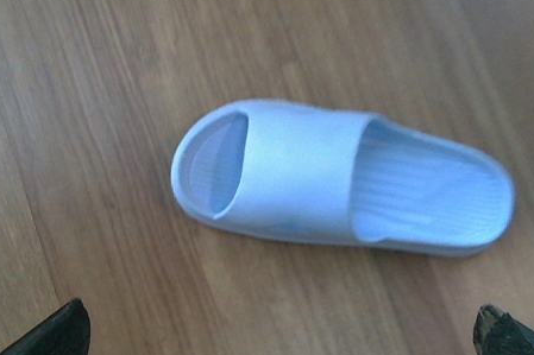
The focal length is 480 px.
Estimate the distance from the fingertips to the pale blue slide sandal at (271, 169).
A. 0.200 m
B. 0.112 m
A.
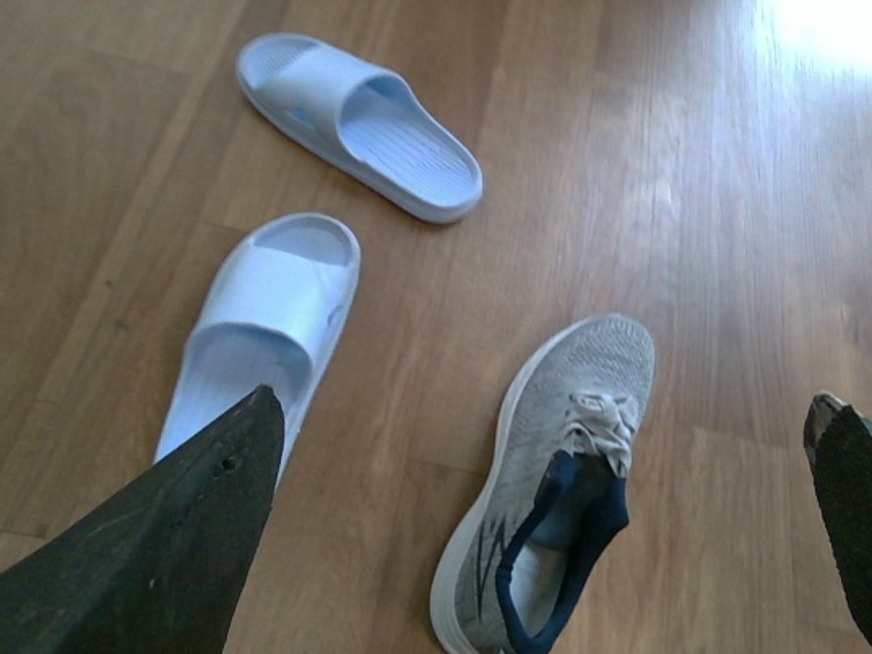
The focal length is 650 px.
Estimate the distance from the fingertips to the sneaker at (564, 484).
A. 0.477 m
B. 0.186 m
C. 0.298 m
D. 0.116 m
C.
